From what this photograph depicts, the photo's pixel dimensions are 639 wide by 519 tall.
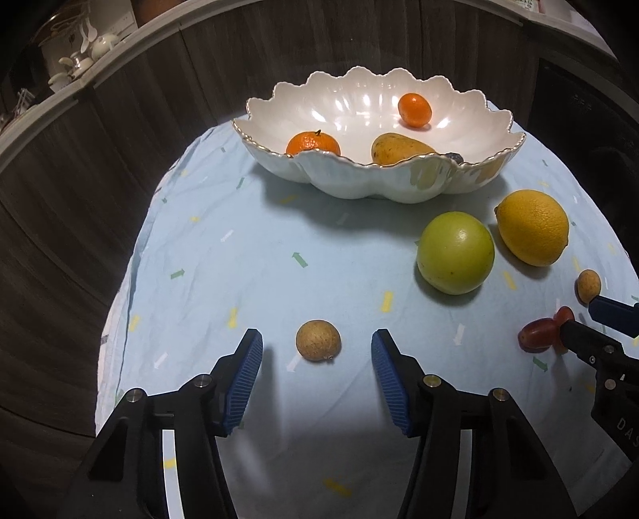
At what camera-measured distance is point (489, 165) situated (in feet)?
0.389

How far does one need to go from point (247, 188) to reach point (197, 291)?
0.116 meters

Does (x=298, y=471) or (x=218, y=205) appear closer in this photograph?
(x=298, y=471)

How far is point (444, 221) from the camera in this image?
121 millimetres

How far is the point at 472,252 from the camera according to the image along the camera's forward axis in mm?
110

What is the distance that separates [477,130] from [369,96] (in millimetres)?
156

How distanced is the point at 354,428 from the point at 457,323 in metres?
0.084

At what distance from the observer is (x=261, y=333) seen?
0.472 feet

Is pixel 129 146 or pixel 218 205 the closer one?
pixel 218 205

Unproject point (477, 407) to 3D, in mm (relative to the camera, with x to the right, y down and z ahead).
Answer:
(55, 46, 61)

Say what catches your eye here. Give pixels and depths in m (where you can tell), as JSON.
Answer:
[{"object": "small brown longan", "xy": [318, 340], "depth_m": 0.120}, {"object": "large yellow citrus", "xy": [533, 226]}, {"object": "white scalloped bowl", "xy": [360, 180], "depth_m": 0.141}, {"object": "green apple", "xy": [455, 252], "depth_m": 0.113}, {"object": "light blue tablecloth", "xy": [240, 260], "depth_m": 0.178}]

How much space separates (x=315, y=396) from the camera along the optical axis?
0.389 ft

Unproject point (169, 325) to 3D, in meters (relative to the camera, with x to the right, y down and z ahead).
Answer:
(-0.107, 0.039, 0.153)

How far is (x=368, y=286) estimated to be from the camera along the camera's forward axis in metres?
0.152

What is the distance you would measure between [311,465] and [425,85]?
16.12 inches

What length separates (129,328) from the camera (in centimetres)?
15.4

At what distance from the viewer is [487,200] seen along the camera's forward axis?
179 millimetres

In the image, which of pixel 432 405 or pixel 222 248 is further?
pixel 222 248
